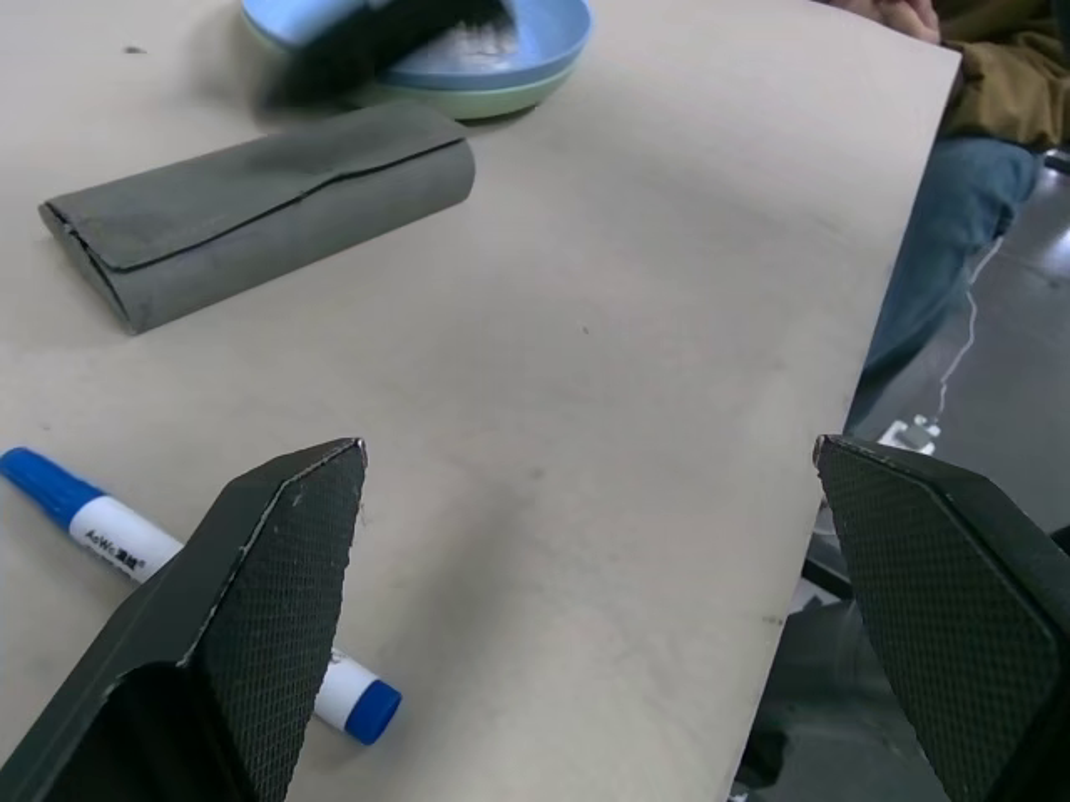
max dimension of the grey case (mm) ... 157
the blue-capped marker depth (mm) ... 142
